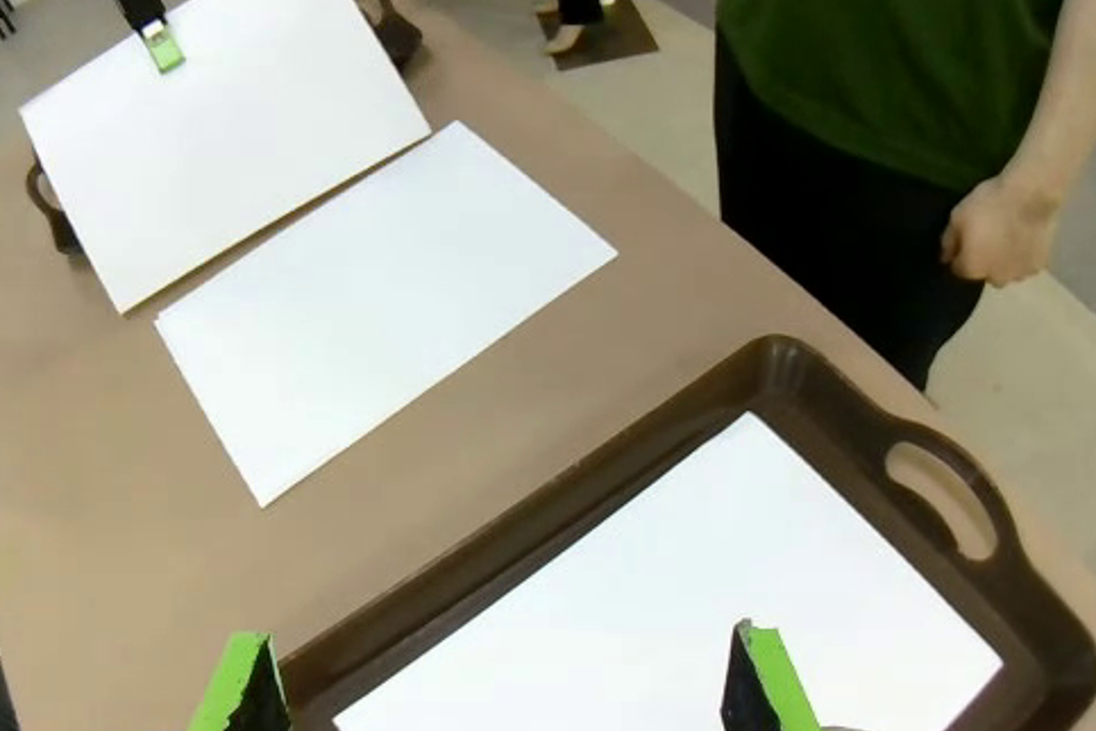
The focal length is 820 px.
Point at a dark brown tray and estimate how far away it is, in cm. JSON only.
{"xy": [779, 380], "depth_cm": 46.8}
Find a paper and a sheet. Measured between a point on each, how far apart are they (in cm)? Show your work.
Paper: pixel (169, 169), depth ≈ 61.8 cm
Sheet: pixel (395, 282), depth ≈ 58.6 cm
Offset across the image ≈ 22.3 cm
Depth offset = 61.8 - 58.6 = 3.2 cm
Distance = √(offset across the image² + depth offset²) = √(22.3² + 3.2²) = 22.5 cm
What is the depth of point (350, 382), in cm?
54.5
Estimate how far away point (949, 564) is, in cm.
39.5
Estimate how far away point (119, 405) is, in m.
0.577
